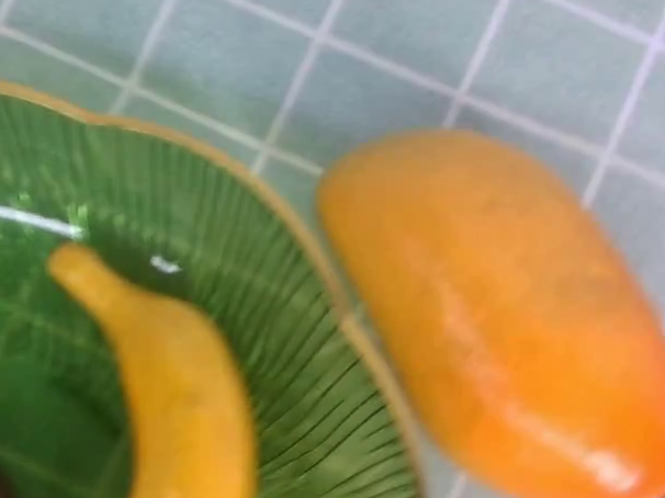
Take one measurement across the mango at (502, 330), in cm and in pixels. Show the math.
Real size ≈ 6.6 cm
Endpoints: (401, 382), (628, 267)
Size in pixels = √((628 - 401)² + (382 - 267)²) = 254 px
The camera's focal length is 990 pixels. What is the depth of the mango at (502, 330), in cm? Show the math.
Depth = focal length × real size / size in pixels = 990 × 6.6 / 254 = 25.7 cm
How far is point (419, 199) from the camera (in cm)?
26.7
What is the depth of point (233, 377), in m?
0.274
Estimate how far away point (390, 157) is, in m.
0.274
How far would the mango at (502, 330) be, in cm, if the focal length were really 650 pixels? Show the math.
Depth = focal length × real size / size in pixels = 650 × 6.6 / 254 = 16.9 cm
